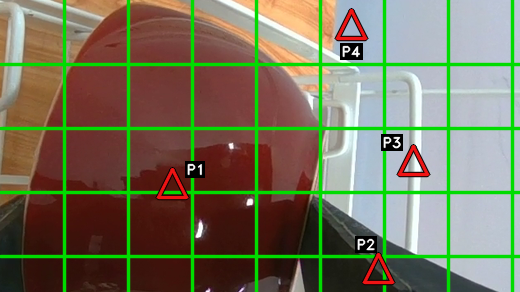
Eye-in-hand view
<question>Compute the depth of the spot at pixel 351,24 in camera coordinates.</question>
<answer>That's 0.574 metres.</answer>
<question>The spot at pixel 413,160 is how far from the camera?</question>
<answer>The camera is 0.255 metres from the spot at pixel 413,160.</answer>
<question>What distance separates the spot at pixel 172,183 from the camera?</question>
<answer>I'd estimate 0.122 metres.</answer>
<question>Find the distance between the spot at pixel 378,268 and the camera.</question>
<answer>Close to 0.097 metres.</answer>
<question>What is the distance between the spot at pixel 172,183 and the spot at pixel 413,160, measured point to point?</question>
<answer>Around 0.160 metres.</answer>
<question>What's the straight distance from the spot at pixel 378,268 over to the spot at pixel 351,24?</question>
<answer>Looks like 0.504 metres.</answer>
